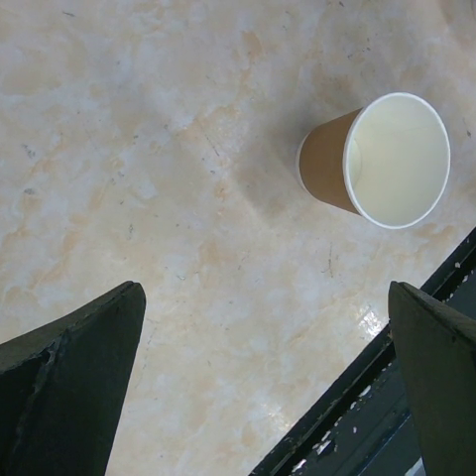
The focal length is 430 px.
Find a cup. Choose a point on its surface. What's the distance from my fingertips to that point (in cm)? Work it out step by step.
Where the fingertips would meet: at (264, 294), depth: about 14.9 cm
Cup: at (373, 159), depth: about 36.3 cm
Ahead = object depth - fingertip depth = 36.3 - 14.9 = 21.4 cm
Right of the fingertips: about 9.2 cm
Down from the fingertips: about -8.6 cm
Total distance = sqrt(ahead^2 + right^2 + down^2) = sqrt(21.4^2 + 9.2^2 + (-8.6)^2) = 24.8 cm
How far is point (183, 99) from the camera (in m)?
0.309
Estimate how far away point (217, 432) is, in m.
0.359
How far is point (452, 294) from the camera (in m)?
0.446
